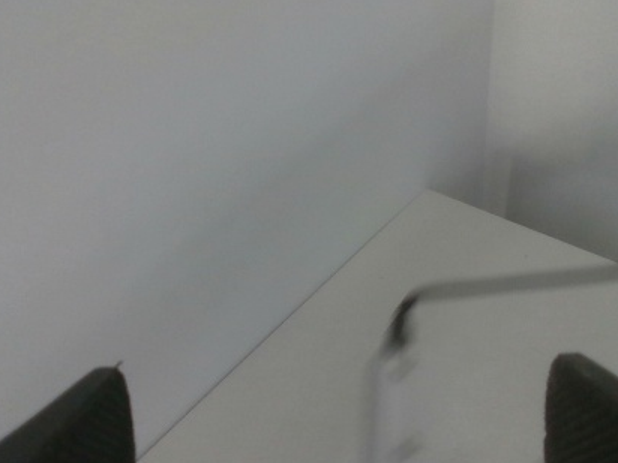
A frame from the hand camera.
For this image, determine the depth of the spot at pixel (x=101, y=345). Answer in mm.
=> about 534 millimetres
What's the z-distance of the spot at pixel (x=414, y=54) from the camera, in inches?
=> about 28.3 inches
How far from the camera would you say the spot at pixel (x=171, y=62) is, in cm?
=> about 47.9 centimetres
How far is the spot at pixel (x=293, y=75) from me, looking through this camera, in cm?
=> about 58.4 centimetres
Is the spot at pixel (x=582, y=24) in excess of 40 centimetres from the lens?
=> yep
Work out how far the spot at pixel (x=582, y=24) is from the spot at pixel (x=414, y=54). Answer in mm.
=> about 202 millimetres
